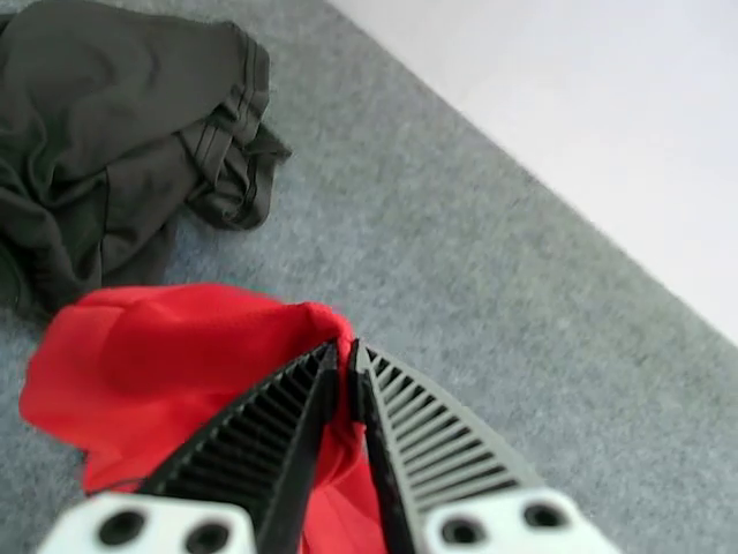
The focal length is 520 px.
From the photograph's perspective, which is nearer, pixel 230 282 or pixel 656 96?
pixel 230 282

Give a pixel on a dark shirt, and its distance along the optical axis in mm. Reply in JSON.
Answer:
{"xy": [104, 139], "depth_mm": 286}

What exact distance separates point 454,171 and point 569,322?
152 mm

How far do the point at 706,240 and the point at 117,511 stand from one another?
465 millimetres

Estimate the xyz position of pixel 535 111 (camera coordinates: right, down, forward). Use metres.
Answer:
(0.136, -0.135, 0.425)

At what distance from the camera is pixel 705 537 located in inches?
14.69

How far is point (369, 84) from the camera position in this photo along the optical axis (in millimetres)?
436

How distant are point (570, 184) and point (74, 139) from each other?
0.372 meters

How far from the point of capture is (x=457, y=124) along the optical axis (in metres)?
0.458

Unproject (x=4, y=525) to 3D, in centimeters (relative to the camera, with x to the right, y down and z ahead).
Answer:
(-16.5, 11.2, 23.3)

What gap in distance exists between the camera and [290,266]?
34.0 centimetres

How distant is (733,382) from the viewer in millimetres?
452

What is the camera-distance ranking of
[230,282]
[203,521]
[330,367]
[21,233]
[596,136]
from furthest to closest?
[596,136]
[230,282]
[21,233]
[330,367]
[203,521]

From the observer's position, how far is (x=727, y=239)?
408mm

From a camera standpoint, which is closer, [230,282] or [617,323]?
[230,282]

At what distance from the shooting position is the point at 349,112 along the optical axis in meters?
0.415

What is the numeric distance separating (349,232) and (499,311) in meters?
0.127

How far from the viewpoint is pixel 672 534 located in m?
0.363
